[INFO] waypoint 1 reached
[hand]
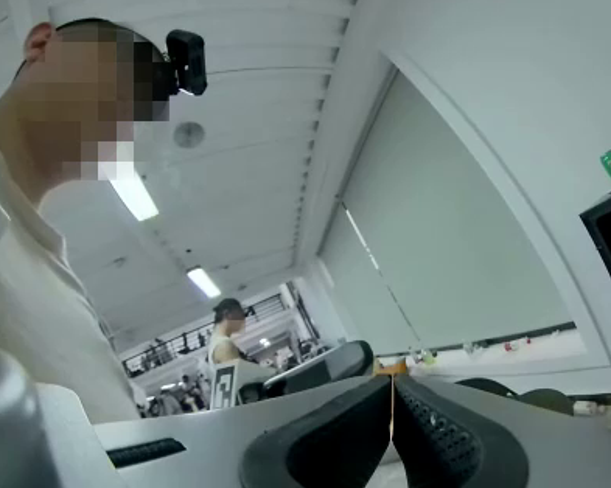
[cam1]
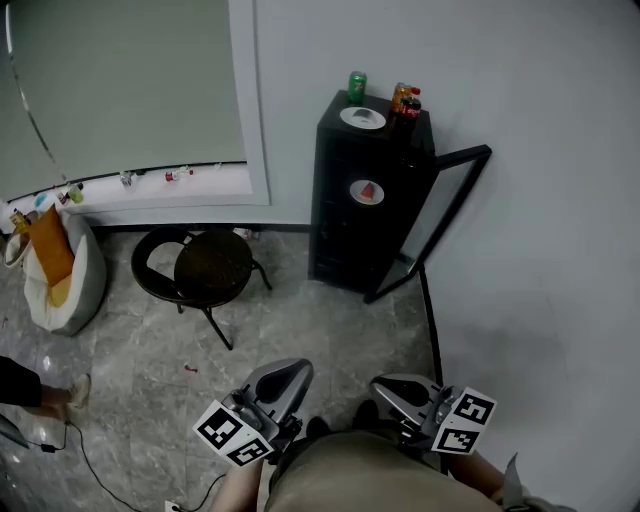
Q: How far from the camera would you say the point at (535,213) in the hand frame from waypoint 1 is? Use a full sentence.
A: The point at (535,213) in the hand frame from waypoint 1 sits 689 millimetres from the camera.
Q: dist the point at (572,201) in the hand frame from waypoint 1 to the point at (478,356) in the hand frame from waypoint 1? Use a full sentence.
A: The Euclidean distance from the point at (572,201) in the hand frame from waypoint 1 to the point at (478,356) in the hand frame from waypoint 1 measures 1337 millimetres.
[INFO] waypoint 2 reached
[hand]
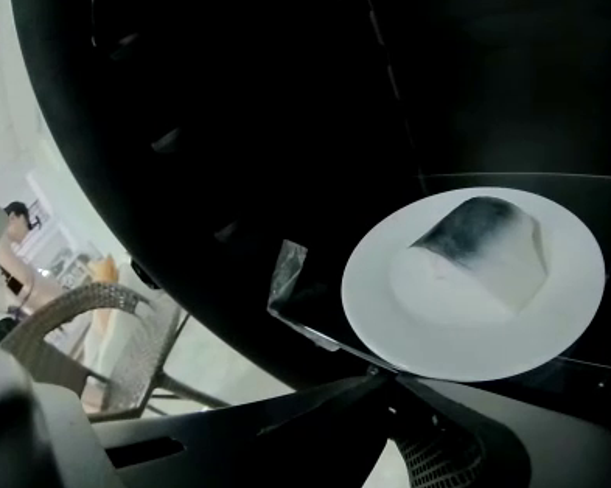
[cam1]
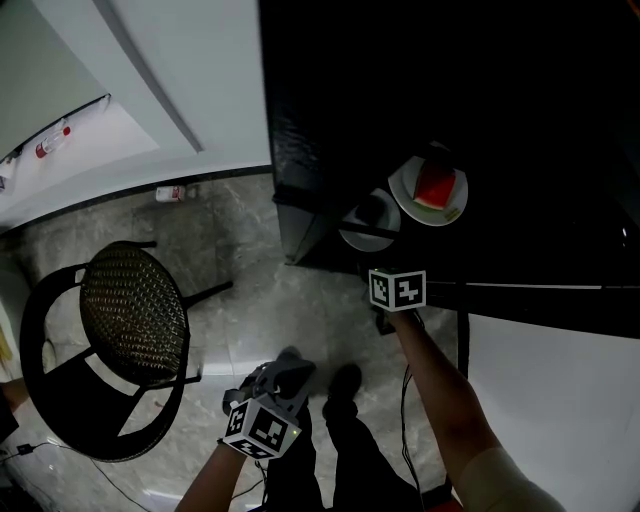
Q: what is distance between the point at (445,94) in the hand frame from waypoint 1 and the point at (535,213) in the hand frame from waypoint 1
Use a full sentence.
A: Measured point to point, the point at (445,94) in the hand frame from waypoint 1 and the point at (535,213) in the hand frame from waypoint 1 are 786 millimetres apart.
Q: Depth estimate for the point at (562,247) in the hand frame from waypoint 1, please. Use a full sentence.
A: The camera is separated from the point at (562,247) in the hand frame from waypoint 1 by 597 millimetres.
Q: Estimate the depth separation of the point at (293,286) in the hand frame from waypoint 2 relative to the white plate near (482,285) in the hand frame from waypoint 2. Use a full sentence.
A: The range offset of the point at (293,286) in the hand frame from waypoint 2 beyond the white plate near (482,285) in the hand frame from waypoint 2 is 99 millimetres.
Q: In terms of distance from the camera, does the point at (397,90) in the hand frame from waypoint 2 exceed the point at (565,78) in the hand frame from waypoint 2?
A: yep
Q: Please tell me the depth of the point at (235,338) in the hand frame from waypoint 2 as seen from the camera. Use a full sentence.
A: From where the picture was taken, the point at (235,338) in the hand frame from waypoint 2 is about 185 millimetres away.
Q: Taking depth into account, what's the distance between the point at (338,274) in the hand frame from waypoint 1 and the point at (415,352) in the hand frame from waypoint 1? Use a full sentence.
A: The distance from the point at (338,274) in the hand frame from waypoint 1 to the point at (415,352) in the hand frame from waypoint 1 is 1725 millimetres.
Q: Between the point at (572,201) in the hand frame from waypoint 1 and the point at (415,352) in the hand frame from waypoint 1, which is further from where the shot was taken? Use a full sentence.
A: Between the point at (572,201) in the hand frame from waypoint 1 and the point at (415,352) in the hand frame from waypoint 1, the one that lies farther from the camera is the point at (415,352) in the hand frame from waypoint 1.
